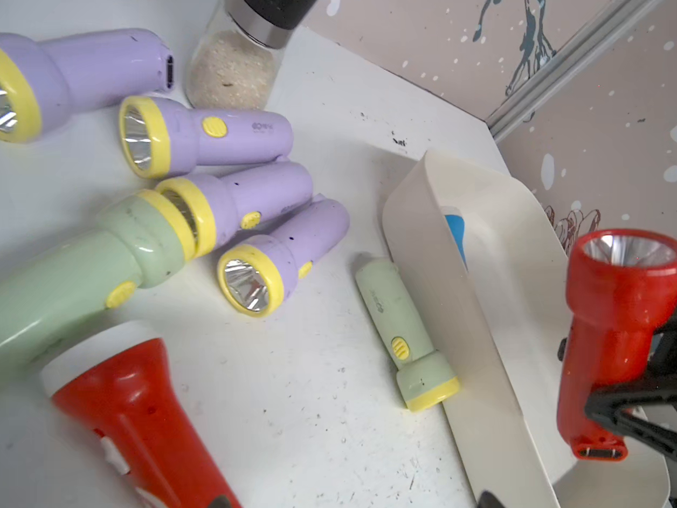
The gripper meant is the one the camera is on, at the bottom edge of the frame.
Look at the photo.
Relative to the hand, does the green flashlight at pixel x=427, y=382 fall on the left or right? right
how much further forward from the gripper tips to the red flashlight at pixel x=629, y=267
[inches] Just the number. 3
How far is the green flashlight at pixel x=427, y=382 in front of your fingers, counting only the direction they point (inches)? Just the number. 6
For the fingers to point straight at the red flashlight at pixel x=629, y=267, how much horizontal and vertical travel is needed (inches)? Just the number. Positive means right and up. (5, 1)
